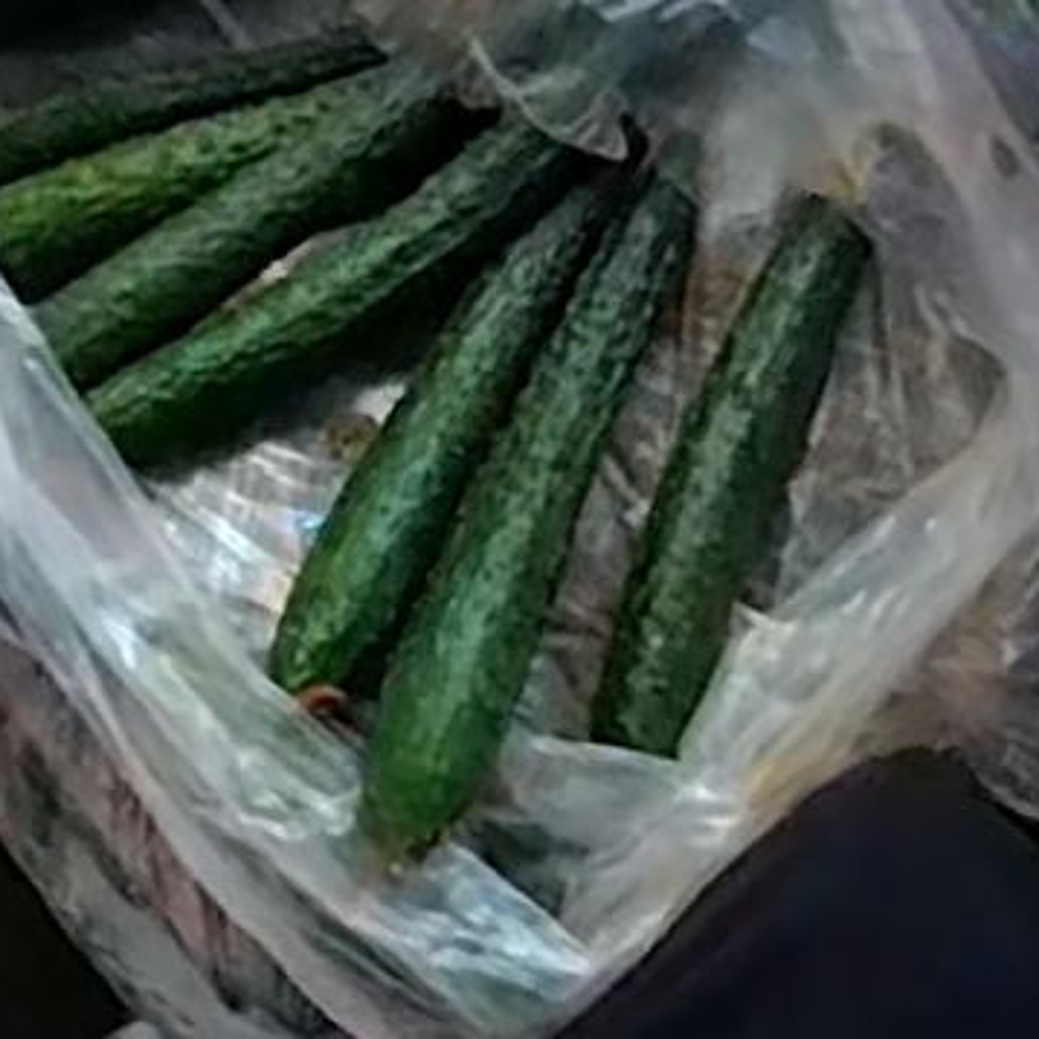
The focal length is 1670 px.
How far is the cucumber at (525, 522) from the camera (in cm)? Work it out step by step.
Endpoints: (646, 183), (386, 856)
Real size ≈ 23.6 cm
Size in the image = √((646 − 386)² + (856 − 183)²) = 721 px
Distance = focal length × real size ÷ size in the image = 1670 × 23.6 ÷ 721 = 54.7 cm
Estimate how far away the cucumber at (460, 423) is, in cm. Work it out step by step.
Endpoints: (574, 185), (309, 688)
Real size ≈ 19.1 cm
Size in the image = √((574 − 309)² + (688 − 185)²) = 569 px
Distance = focal length × real size ÷ size in the image = 1670 × 19.1 ÷ 569 = 56.1 cm
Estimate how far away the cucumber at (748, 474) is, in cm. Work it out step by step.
Endpoints: (834, 204), (624, 745)
Real size ≈ 20.1 cm
Size in the image = √((834 − 624)² + (745 − 204)²) = 580 px
Distance = focal length × real size ÷ size in the image = 1670 × 20.1 ÷ 580 = 57.9 cm
